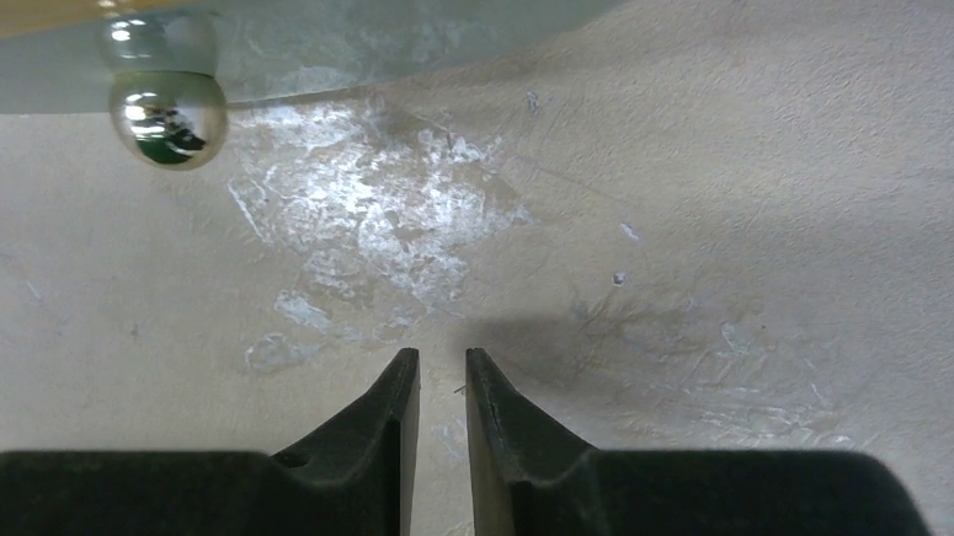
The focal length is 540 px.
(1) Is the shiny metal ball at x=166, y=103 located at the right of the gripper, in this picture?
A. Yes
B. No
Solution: B
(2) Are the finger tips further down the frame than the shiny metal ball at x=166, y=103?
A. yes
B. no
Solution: A
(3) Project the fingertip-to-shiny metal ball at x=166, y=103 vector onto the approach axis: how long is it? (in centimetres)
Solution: 1.4 cm
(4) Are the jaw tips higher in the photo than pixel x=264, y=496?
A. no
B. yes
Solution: B
